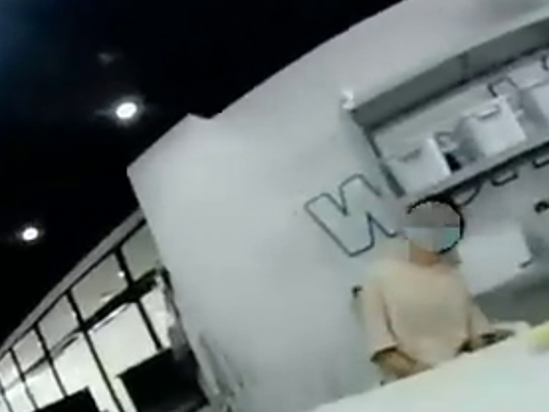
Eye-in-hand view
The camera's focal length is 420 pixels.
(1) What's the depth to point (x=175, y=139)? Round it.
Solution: Approx. 3.17 metres
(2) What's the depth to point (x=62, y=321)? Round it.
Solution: Approx. 4.57 metres
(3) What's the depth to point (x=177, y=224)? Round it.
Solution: Approx. 3.09 metres
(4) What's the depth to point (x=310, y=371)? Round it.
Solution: Approx. 2.63 metres
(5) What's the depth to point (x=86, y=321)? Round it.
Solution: Approx. 4.36 metres
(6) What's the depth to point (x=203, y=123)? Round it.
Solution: Approx. 3.11 metres
